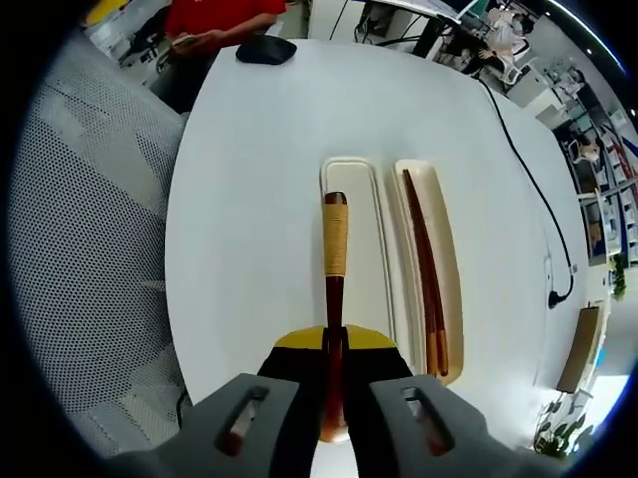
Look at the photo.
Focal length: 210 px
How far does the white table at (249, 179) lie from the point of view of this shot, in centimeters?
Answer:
19.2 cm
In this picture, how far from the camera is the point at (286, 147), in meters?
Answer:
0.204 m
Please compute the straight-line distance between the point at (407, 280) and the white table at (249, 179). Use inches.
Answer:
7.1 in
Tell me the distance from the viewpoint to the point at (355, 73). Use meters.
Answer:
0.250 m
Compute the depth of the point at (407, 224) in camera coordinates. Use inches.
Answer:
7.3 in
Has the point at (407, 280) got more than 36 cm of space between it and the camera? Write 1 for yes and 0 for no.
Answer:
0
